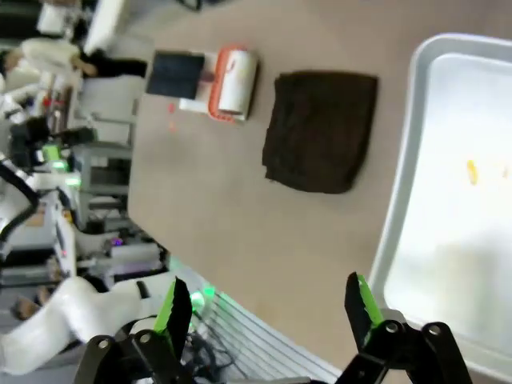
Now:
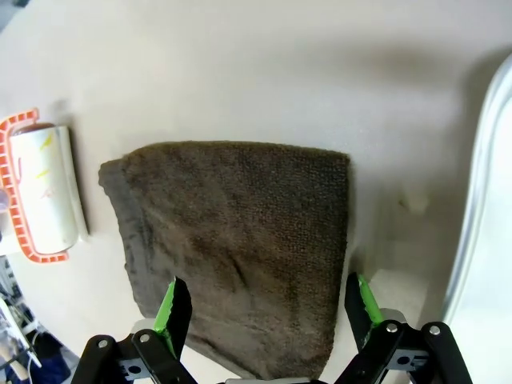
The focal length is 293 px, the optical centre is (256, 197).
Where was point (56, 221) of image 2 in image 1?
[238, 97]
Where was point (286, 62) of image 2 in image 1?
[364, 46]
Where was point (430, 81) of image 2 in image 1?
[410, 54]
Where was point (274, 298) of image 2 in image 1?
[342, 131]
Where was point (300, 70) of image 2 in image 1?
[368, 49]
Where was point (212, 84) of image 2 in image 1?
[337, 51]
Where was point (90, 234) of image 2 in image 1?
[247, 118]
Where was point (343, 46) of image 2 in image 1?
[383, 42]
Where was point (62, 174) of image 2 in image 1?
[249, 79]
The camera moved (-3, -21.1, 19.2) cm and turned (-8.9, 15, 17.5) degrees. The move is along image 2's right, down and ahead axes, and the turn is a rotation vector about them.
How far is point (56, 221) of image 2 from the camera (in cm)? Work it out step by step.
Match in image 1: (238, 97)
Lens distortion: too large to triangulate
Estimated depth: about 20.2 cm
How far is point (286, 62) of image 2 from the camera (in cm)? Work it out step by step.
Match in image 1: (364, 46)
Lens distortion: too large to triangulate
Estimated depth: about 12.9 cm
